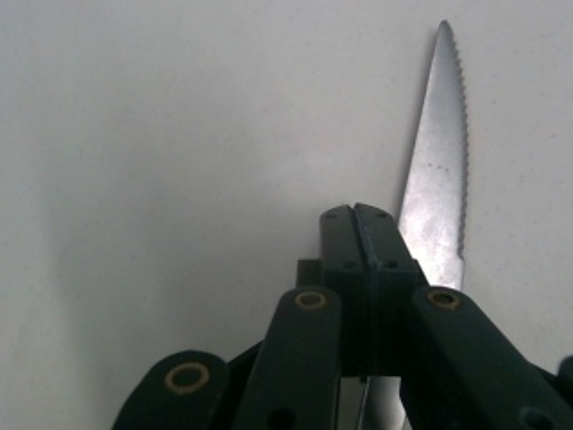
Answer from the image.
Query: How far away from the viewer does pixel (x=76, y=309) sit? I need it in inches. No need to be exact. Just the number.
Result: 5
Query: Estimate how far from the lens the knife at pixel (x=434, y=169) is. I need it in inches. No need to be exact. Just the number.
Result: 4
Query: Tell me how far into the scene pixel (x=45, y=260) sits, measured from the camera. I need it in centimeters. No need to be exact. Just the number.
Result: 12
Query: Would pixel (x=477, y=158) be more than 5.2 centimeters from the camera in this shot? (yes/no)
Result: Yes
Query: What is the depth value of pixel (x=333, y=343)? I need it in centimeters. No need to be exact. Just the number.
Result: 6
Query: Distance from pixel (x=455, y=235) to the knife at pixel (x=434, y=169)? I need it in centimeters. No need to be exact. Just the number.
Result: 2
